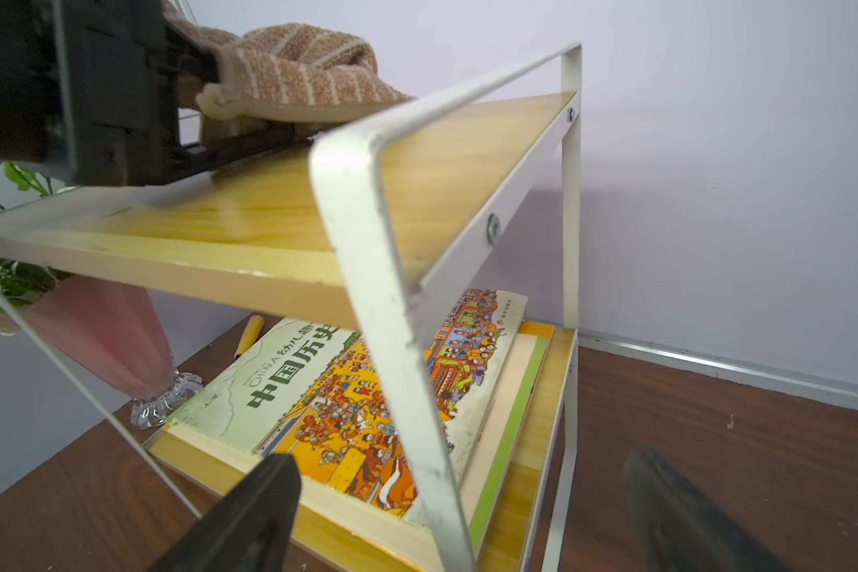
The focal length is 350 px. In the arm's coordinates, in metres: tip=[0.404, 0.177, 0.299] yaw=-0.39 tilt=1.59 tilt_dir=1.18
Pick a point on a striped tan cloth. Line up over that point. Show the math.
Striped tan cloth: at (296, 73)
Where the gripper would land: (442, 456)
Gap right in the image ≈ -0.060 m
Gap up in the image ≈ 0.139 m
Image right, in the arm's axes = (cos(yaw), sin(yaw)) = (cos(-0.39), sin(-0.39)) = (0.925, -0.380)
Image up, in the arm's axes = (-sin(yaw), cos(yaw)) = (0.380, 0.925)
Move = gap right * image right + gap up * image up = -0.060 * (0.925, -0.380) + 0.139 * (0.380, 0.925) = (-0.003, 0.151) m
New position = tip + move = (0.404, 0.177) + (-0.003, 0.151) = (0.401, 0.328) m
Distance to move = sqrt((-0.003)^2 + 0.151^2) = 0.151 m
Lined up before moving (within 0.02 m)? 0.151 >= 0.02, so no
